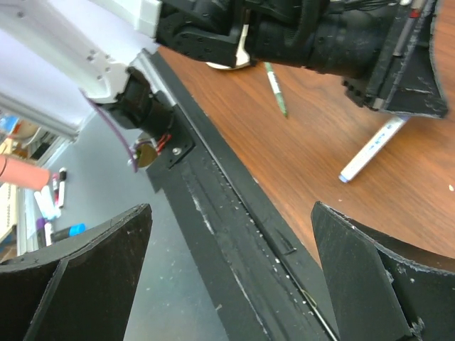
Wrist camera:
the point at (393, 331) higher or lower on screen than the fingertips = Lower.
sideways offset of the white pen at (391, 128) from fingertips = Right 17.5 centimeters.
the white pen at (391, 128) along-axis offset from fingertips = 15.3 centimeters.
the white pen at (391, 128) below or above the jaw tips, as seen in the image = Above.
